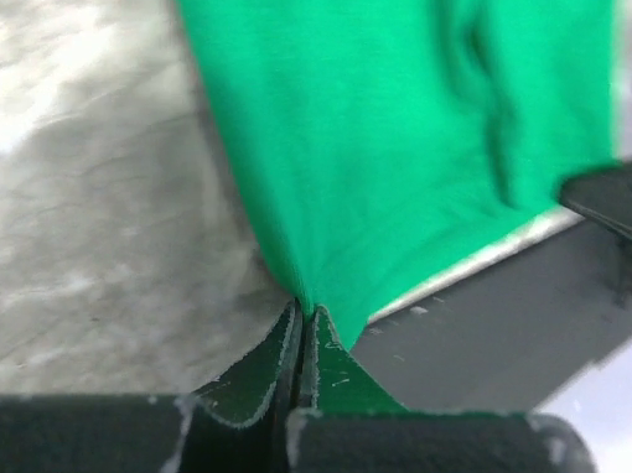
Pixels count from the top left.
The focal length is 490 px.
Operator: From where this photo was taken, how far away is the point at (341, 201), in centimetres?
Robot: Estimated at 17.5 cm.
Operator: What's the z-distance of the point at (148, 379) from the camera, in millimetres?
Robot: 148 mm.
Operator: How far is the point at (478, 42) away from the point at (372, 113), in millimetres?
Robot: Looks like 60 mm.
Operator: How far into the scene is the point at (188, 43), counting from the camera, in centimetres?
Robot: About 13.4 cm.
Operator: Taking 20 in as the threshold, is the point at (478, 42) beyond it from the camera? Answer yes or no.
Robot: No
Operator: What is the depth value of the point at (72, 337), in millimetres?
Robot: 133 mm.
